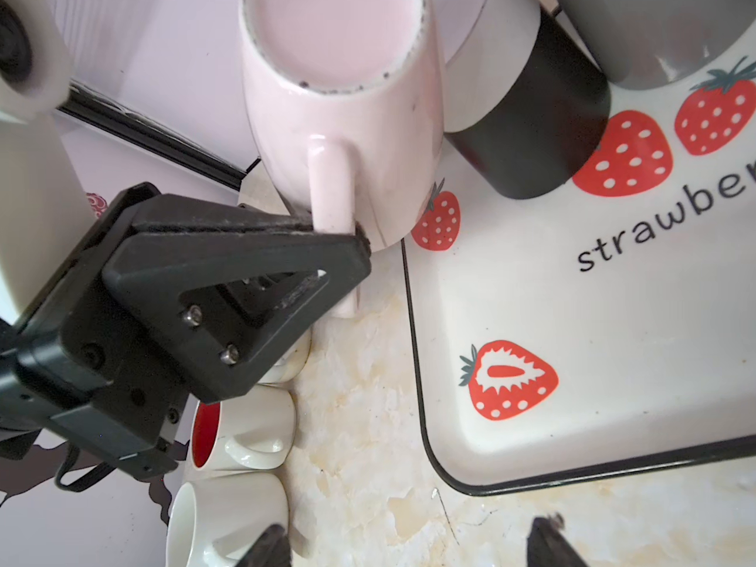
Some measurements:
Q1. Is the white rectangular tray @ <712, 359> less than 8.9 cm from where the fingers end? True or false?
A1. false

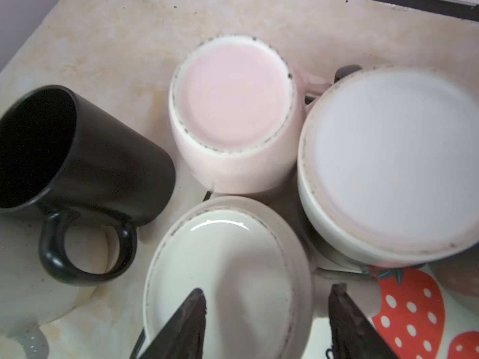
Q2. Is the larger white mug @ <407, 159> less than 4.2 cm from where the fingers end? True or false?
A2. false

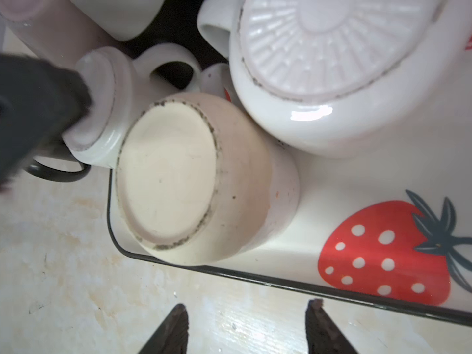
Q3. Is the cream mug @ <170, 175> less than 4 cm from where the fingers end? True or false?
A3. false

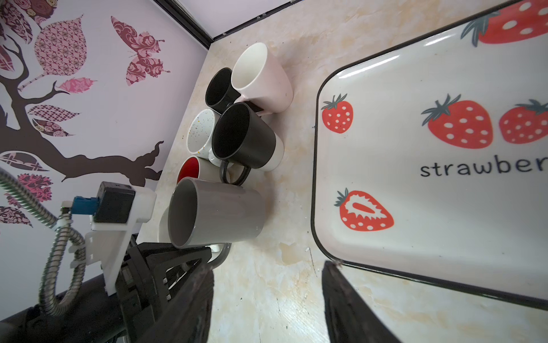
Q4. Is the tray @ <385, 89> less than 70 cm from where the fingers end? True or false?
A4. true

